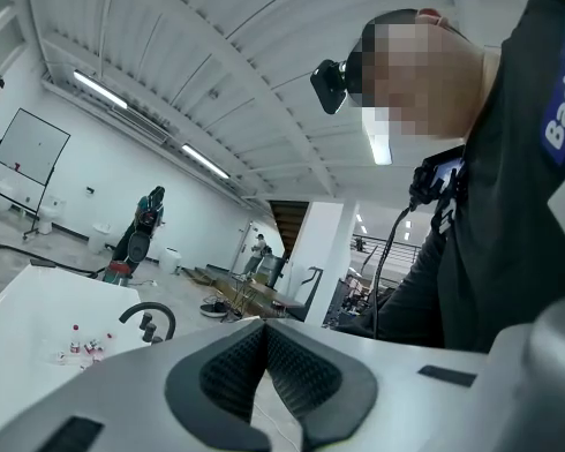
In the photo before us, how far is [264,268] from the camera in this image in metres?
4.73

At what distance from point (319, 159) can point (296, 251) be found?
6.085 ft

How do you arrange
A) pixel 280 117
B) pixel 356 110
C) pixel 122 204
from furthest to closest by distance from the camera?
1. pixel 122 204
2. pixel 280 117
3. pixel 356 110

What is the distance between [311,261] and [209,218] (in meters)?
3.26

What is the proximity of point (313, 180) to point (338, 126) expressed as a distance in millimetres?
1520

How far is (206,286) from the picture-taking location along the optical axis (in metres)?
3.98

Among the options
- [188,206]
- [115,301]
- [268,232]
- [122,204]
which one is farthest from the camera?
[268,232]

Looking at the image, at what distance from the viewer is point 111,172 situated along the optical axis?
276.5 centimetres

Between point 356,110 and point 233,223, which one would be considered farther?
point 233,223

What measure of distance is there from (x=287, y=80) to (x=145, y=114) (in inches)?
124.63

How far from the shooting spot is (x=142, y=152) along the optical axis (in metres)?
3.25

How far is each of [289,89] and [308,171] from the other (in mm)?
1652

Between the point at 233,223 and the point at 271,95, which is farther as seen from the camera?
the point at 233,223

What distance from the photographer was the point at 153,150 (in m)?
3.45

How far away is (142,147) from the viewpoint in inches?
127.12

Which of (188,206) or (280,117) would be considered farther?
(188,206)

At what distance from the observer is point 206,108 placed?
234.6 cm

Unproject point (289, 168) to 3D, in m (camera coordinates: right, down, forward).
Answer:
(0.158, -1.136, 3.394)

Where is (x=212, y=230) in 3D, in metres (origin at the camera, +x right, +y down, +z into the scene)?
(-2.148, 0.113, 5.089)

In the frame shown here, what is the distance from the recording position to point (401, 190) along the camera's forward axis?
2.67 m

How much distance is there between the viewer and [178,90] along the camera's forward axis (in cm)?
200.9

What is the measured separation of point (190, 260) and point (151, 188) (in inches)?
90.56

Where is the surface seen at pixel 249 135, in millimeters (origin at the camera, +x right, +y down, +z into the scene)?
(-537, -1561, 2773)
